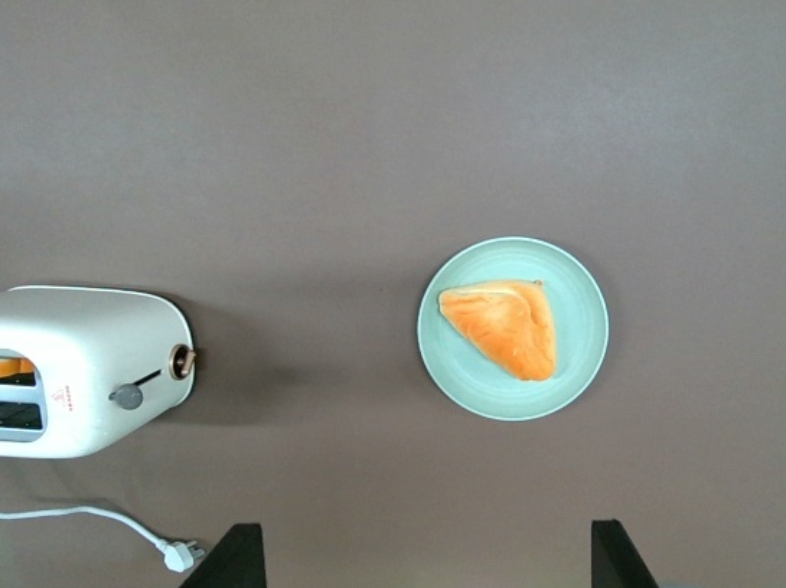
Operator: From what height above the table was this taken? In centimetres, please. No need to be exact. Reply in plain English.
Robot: The camera is at 59 cm.
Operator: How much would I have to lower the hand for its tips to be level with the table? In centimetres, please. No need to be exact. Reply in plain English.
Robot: The drop is 46 cm.
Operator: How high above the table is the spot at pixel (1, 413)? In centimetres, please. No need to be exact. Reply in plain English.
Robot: Its height is 15 cm.
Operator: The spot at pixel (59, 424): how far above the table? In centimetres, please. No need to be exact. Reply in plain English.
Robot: It's 16 cm up.
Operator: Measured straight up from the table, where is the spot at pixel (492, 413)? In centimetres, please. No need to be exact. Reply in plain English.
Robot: Its height is 2 cm.
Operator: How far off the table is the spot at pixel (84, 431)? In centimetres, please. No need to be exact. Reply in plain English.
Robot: It's 16 cm up.
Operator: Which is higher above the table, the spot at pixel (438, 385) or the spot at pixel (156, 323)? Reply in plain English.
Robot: It's the spot at pixel (156, 323).
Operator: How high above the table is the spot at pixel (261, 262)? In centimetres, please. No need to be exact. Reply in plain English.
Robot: Its height is 0 cm.
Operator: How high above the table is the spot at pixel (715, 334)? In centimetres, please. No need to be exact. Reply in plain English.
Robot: It's 0 cm up.
